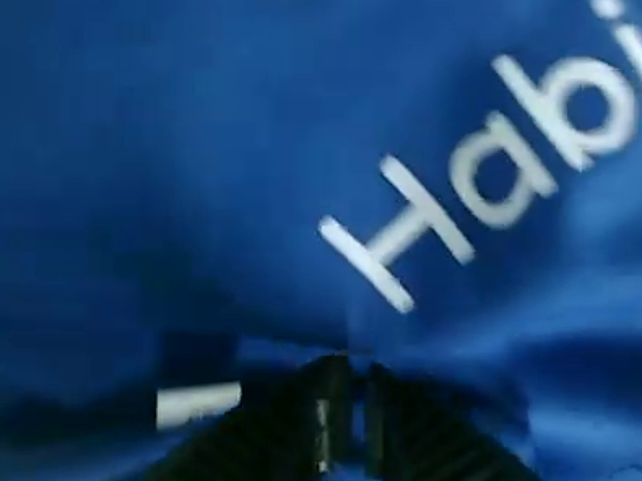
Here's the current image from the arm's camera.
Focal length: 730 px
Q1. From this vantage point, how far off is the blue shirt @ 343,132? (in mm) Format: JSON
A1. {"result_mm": 115}

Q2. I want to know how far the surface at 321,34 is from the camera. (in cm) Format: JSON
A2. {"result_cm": 11.1}

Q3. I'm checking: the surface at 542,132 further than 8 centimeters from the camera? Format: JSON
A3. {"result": true}

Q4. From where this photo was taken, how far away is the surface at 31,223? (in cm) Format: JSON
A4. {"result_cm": 12.7}

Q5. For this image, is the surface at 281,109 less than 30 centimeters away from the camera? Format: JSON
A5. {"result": true}

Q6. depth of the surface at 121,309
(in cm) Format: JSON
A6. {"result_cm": 13.2}

